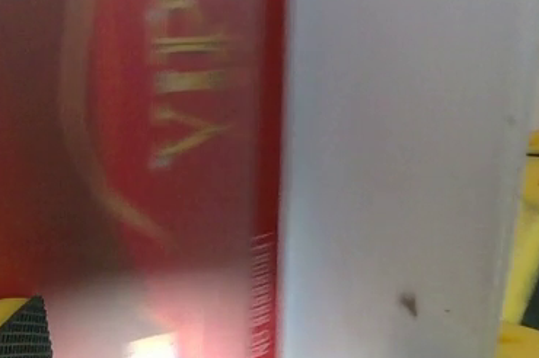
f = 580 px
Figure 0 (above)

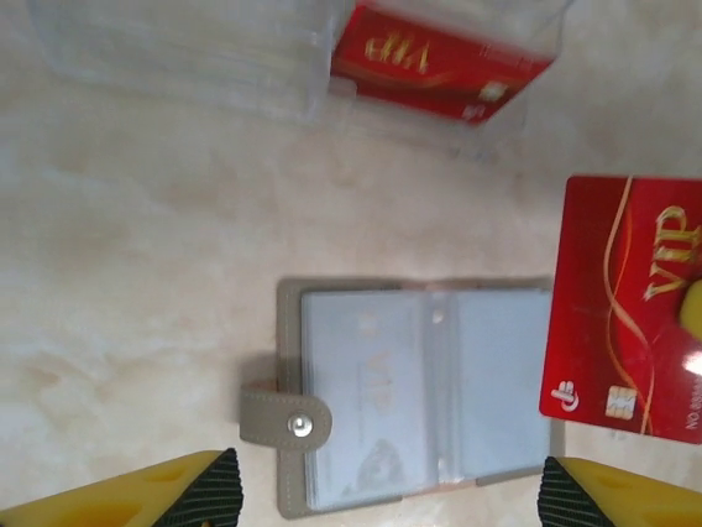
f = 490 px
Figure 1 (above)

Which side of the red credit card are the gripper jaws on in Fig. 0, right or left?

right

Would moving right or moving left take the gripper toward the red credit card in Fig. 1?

right

